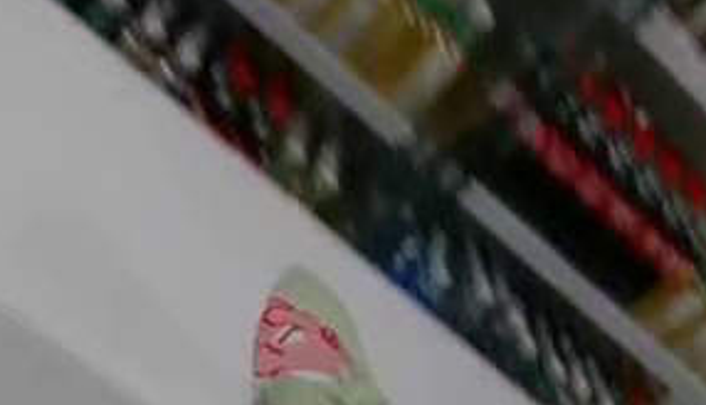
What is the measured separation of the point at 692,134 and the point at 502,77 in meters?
0.676

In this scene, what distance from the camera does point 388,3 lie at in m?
1.265

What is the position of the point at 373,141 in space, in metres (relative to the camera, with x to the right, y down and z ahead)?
(0.032, -0.099, 1.399)

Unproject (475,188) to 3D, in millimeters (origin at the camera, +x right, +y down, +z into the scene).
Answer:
(192, -19, 1342)

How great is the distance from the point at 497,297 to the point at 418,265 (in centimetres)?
17.8

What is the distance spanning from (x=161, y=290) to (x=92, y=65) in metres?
0.157

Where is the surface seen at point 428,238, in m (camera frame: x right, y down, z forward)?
(0.137, 0.069, 1.550)

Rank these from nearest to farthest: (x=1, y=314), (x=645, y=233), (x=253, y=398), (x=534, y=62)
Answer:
(x=1, y=314), (x=253, y=398), (x=534, y=62), (x=645, y=233)

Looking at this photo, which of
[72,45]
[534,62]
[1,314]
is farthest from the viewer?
[534,62]

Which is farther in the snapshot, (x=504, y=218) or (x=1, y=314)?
(x=504, y=218)

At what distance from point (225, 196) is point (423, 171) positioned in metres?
0.824

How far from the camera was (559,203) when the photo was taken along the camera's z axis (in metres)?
1.433

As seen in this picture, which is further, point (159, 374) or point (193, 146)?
point (193, 146)

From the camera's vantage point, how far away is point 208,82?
129.4 centimetres

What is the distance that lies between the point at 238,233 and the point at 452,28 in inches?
36.51

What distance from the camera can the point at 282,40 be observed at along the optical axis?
1238mm

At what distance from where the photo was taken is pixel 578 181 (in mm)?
1402

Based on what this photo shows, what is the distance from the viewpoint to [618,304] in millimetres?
1516

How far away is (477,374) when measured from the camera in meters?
0.547

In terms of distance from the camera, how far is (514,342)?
4.959 ft

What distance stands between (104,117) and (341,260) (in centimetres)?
17.4

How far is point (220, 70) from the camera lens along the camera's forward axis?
51.62 inches

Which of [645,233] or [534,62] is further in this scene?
[645,233]
